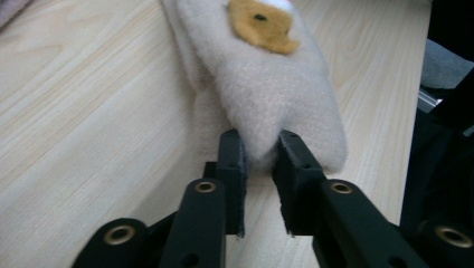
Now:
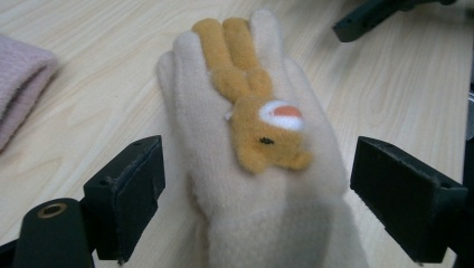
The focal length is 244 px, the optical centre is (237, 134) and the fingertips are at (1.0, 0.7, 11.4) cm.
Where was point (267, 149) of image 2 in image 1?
[260, 26]
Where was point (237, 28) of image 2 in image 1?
out of view
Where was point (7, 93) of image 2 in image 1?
out of view
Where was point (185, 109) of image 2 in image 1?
[186, 0]
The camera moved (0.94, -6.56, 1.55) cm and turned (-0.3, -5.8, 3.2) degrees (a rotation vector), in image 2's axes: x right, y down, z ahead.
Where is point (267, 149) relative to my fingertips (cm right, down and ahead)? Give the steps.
Match in image 1: (260, 26)
Lens distortion: small
Without the rotation = (260, 26) rotated by (0.3, 5.8, -3.2) degrees = (279, 21)
Disparity in y = 21 - 149 = -128 px
Pixels from centre = 21 - 134 = -113 px
Depth = (focal length * move down - pixels from centre * move ahead) / disparity = (244 * (-6.56) - (-113) * 1.55) / (-128) = (-1600.64 - (-175.15)) / (-128) = -1425.49 / (-128) = 11.1 cm
Right of the camera = (x - centre x) * depth / focal length = (267 - 237) * 11.1 / 244 = 1.4 cm
Down from the camera = (y - centre y) * depth / focal length = (149 - 134) * 11.1 / 244 = 0.7 cm
Offset = (right, down, depth) - fingertips = (1.4, 0.7, 11.1) - (1.0, 0.7, 11.4) = (0.4, 0.0, -0.3) cm
Would closing now pinch that exact spot? yes
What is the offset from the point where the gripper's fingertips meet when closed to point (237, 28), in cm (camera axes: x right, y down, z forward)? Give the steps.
Match in image 1: out of view, so can't triangulate
Depth by eye: about 17.2 cm
Right of the camera = (x - centre x) * depth / focal length = (237 - 237) * 17.2 / 244 = 0.0 cm
Down from the camera = (y - centre y) * depth / focal length = (28 - 134) * 17.2 / 244 = -7.5 cm
Offset = (right, down, depth) - fingertips = (0.0, -7.5, 17.2) - (1.0, 0.7, 11.4) = (-1.0, -8.2, 5.8) cm
Would closing now pinch that exact spot? no
